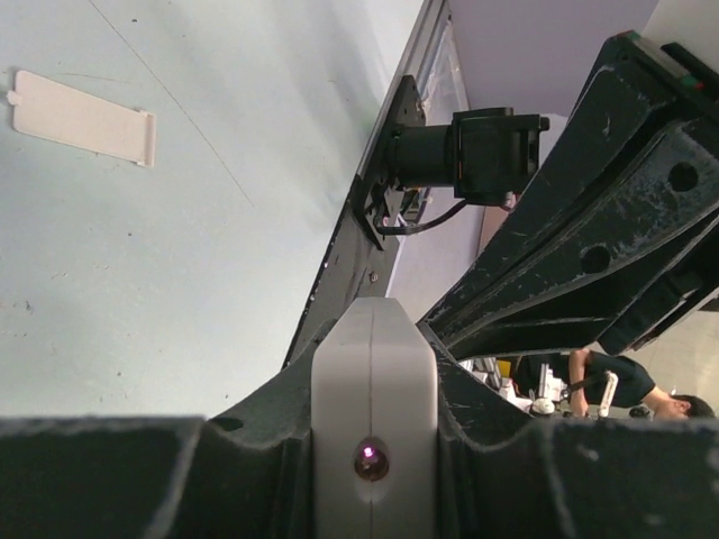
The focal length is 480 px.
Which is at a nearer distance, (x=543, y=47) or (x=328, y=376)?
(x=328, y=376)

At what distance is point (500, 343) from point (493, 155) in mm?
285

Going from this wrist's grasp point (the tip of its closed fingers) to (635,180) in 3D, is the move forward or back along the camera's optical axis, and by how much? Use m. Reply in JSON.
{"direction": "back", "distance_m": 0.019}

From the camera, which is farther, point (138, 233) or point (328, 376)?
point (138, 233)

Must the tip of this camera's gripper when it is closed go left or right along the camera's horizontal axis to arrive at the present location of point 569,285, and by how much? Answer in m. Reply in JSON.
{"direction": "right", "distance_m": 0.059}

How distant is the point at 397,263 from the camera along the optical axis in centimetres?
54.0

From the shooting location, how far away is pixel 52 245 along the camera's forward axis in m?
0.205

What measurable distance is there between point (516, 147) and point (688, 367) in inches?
186.55

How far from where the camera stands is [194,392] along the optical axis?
28.0 centimetres

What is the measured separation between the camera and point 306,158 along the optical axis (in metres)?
0.373

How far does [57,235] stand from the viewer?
0.681ft

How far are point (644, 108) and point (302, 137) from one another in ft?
0.901

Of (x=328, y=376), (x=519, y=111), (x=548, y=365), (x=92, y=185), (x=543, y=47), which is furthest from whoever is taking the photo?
(x=548, y=365)

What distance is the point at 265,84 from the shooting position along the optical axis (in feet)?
1.069

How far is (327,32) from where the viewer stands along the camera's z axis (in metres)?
0.394

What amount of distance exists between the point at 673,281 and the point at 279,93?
27.4 centimetres

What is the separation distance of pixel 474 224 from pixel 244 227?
2.085 feet

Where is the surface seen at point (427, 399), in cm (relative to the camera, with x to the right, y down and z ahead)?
(1.0, 1.9, 7.2)

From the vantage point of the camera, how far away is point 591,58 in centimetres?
66.6

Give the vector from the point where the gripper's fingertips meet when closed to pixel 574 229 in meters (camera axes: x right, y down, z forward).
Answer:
(0.060, -0.032, -0.003)

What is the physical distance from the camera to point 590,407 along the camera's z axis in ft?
7.135

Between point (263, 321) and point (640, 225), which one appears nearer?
point (640, 225)

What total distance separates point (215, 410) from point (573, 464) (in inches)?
2.34

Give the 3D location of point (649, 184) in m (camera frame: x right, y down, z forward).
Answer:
(0.079, -0.023, 0.127)

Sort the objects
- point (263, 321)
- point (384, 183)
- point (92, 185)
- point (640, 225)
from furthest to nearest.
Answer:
point (384, 183), point (263, 321), point (92, 185), point (640, 225)

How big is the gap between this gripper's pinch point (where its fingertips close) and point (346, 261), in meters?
0.288

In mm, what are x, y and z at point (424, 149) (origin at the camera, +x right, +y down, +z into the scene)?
(64, -117, 469)
